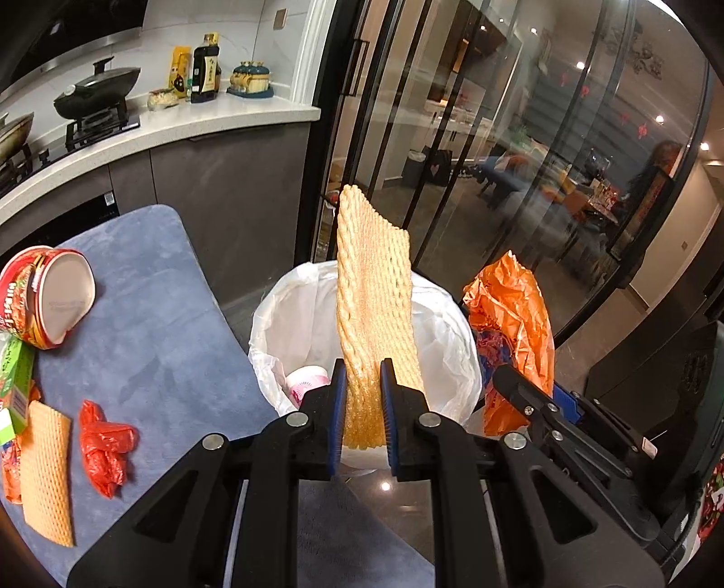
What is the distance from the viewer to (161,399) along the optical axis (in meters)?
0.186

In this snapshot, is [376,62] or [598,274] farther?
[376,62]

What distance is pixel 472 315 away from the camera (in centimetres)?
18.9

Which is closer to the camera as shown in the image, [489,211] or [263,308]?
[263,308]

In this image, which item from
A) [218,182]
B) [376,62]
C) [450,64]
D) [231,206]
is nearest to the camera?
[450,64]

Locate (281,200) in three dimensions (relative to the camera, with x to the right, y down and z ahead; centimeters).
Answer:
(-28.4, -32.9, 91.1)

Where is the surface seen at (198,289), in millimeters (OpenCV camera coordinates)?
(-186, -5, 278)

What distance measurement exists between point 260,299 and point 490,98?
1107mm

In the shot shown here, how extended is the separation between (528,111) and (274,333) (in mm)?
592

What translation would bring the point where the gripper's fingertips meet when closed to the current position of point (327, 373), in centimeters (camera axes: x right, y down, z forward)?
(-6.1, 10.3, 33.4)

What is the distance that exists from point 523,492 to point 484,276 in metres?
0.169

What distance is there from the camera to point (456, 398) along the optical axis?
0.274 m

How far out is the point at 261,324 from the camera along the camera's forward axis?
0.263 metres

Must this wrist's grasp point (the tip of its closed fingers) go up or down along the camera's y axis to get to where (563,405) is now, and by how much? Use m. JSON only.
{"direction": "down", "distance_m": 0.039}

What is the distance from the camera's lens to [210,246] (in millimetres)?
815

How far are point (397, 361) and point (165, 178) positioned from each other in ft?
2.472

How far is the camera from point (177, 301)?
258mm

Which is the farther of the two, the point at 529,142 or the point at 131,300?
the point at 529,142

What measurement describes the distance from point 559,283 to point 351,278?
1.831 feet

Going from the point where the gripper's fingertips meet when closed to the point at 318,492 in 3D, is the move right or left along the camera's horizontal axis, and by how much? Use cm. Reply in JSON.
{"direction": "left", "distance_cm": 3.5}

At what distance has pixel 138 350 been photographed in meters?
0.206

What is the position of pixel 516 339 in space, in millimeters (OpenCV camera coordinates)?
(96, 29, 154)

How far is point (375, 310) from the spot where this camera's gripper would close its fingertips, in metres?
0.030

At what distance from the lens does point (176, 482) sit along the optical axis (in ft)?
0.146

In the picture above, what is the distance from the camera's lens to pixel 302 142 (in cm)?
79.2

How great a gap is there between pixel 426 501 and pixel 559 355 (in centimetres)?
118.0

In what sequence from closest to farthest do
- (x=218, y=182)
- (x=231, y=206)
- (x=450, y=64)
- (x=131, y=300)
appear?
1. (x=131, y=300)
2. (x=450, y=64)
3. (x=218, y=182)
4. (x=231, y=206)
